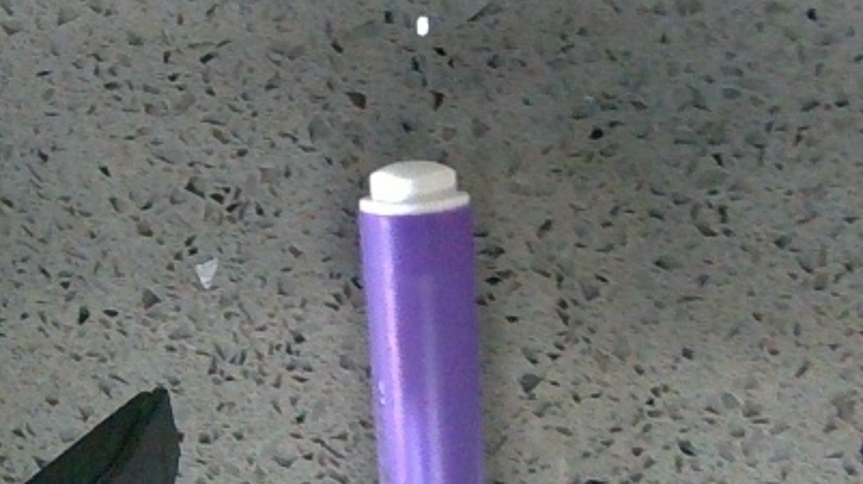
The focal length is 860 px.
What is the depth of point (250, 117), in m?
0.13
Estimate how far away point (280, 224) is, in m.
0.13
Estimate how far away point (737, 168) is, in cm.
12.5
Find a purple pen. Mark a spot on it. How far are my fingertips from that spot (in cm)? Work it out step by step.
Where the fingertips would meet: pixel (503, 419), depth: about 10.2 cm
Purple pen: pixel (429, 444), depth: about 12.3 cm
Forward = object depth - fingertip depth = 12.3 - 10.2 = 2.1 cm
Right of the fingertips: about -0.9 cm
Down from the fingertips: about 0.8 cm
Distance = sqrt(forward^2 + right^2 + down^2) = sqrt(2.1^2 + (-0.9)^2 + 0.8^2) = 2.4 cm
